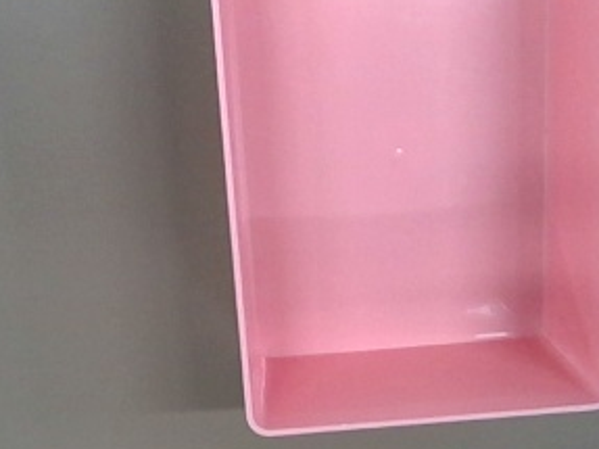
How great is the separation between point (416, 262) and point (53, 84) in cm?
29.1

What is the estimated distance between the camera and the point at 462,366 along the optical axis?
1.938 feet

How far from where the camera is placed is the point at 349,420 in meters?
0.527

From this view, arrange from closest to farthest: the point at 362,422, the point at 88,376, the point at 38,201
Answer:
the point at 362,422, the point at 38,201, the point at 88,376

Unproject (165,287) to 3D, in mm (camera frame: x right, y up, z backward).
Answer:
(-100, -46, -595)

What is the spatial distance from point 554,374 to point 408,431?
0.128 meters

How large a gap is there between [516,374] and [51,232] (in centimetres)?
34.5

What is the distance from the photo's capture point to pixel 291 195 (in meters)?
0.585

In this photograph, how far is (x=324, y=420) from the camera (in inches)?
20.80

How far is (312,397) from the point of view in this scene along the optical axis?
55.9 cm

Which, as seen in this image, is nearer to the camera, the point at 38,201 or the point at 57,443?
the point at 38,201

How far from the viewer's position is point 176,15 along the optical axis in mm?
547

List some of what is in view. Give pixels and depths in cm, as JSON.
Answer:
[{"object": "bin", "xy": [422, 157], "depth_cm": 58.6}]

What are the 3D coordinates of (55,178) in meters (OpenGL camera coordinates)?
(-0.175, 0.033, -0.568)

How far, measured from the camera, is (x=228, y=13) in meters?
0.541

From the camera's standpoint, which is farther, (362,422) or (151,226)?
(151,226)

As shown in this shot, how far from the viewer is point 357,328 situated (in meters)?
0.616

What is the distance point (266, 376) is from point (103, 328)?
5.01 inches
